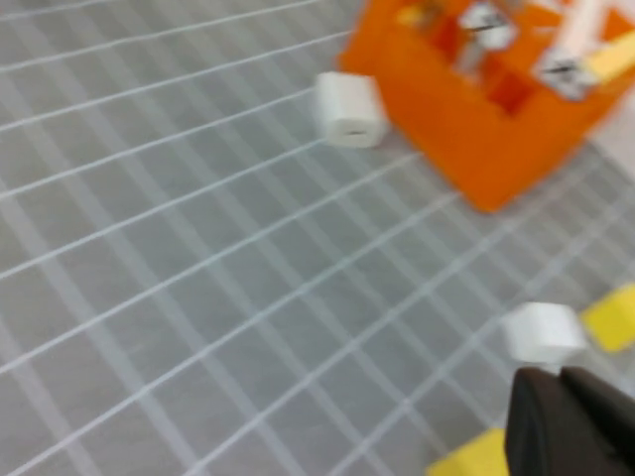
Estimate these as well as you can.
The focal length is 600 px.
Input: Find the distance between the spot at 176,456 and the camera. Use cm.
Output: The camera is 30.1cm from the spot at 176,456.
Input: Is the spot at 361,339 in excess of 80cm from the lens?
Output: No
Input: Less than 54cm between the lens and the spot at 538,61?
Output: Yes
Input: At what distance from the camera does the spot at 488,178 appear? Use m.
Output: Around 0.472m.
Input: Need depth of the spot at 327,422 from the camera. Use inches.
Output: 13.3in.
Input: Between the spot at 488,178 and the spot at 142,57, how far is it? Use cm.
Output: Best guess: 28.1cm.
